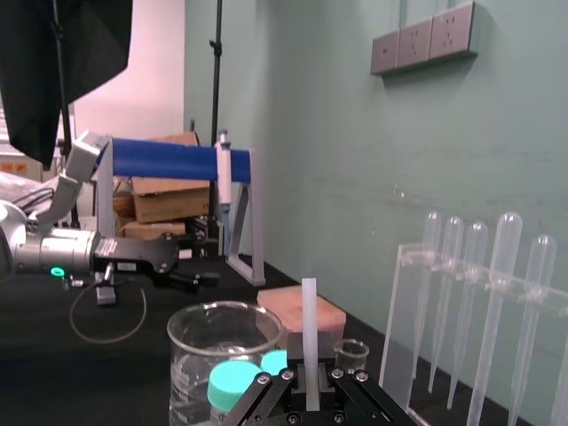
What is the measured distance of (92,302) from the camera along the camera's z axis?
22.37 inches

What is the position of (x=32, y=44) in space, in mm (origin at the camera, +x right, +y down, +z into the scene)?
(-748, -510, 1016)

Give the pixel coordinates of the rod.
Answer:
[309, 327]

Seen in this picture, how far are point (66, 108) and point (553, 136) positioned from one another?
1.25 m

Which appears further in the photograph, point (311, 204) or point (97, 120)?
point (97, 120)

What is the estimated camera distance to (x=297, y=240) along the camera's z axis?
1.25 meters

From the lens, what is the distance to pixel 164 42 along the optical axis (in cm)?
237.0

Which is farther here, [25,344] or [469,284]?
[25,344]

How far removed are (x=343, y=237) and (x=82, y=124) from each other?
2.00 metres

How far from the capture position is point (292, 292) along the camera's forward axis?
1.758 ft

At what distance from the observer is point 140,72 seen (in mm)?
2328

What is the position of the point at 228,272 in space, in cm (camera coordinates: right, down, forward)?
(-12.8, 11.8, 76.0)

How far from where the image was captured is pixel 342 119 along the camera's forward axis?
101.5 centimetres

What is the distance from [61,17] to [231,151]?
0.84 metres

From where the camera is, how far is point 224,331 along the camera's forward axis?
32.5 centimetres

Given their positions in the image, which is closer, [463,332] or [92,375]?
[463,332]

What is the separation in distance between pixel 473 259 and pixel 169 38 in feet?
8.68

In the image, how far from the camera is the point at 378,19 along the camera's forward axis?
0.88 metres
